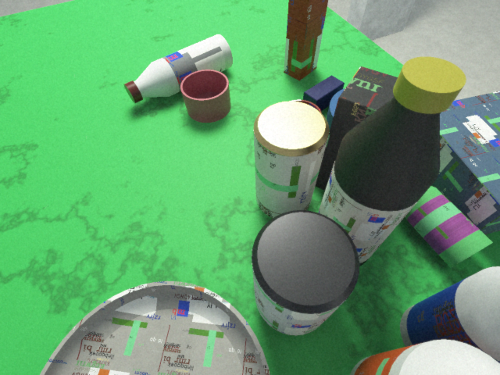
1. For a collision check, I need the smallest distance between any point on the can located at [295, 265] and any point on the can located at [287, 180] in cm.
around 4.4 centimetres
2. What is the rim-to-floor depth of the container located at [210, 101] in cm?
around 3.8 centimetres
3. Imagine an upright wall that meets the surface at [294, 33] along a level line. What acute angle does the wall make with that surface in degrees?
around 0°
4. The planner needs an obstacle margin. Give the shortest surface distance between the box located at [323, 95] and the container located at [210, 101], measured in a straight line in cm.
around 10.7 centimetres
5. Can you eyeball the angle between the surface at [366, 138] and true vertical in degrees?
around 25°
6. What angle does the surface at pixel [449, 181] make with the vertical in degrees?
around 0°
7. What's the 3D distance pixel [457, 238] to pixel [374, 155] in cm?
around 16.9 centimetres
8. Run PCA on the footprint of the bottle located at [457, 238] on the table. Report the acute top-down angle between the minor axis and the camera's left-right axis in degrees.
around 23°
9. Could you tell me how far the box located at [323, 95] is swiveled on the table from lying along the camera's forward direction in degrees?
around 53°
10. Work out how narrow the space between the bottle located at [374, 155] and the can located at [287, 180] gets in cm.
around 1.7 centimetres
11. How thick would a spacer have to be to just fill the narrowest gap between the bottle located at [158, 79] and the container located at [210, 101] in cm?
around 1.1 centimetres
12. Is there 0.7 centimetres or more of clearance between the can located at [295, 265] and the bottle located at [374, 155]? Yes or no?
yes
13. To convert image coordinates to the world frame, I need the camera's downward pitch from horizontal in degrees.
around 56°
